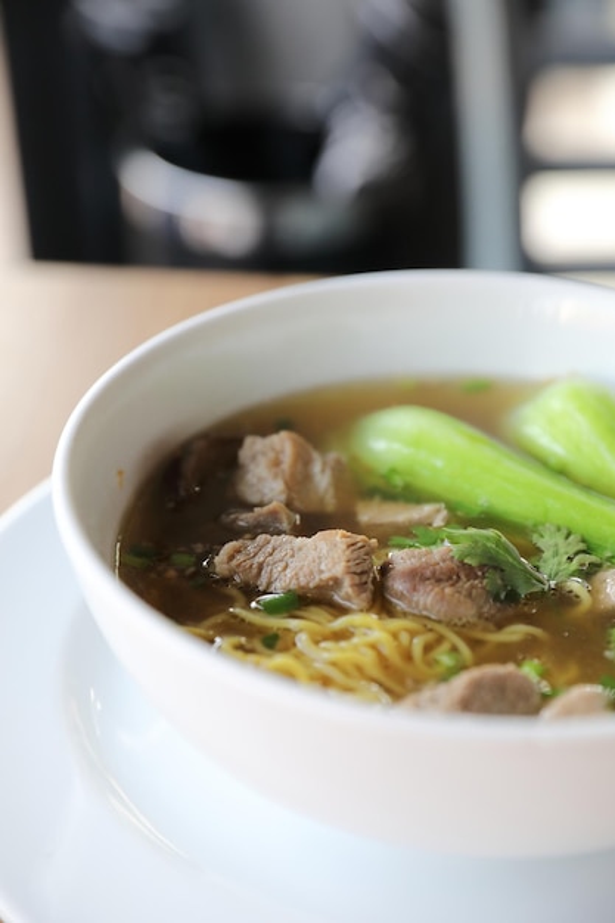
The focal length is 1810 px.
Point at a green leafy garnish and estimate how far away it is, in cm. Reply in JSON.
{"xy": [484, 555], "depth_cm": 41.9}
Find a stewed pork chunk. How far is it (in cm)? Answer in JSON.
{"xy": [304, 565], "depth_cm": 42.2}
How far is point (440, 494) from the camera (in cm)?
47.6
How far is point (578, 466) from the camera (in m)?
0.482
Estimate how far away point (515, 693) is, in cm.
36.4
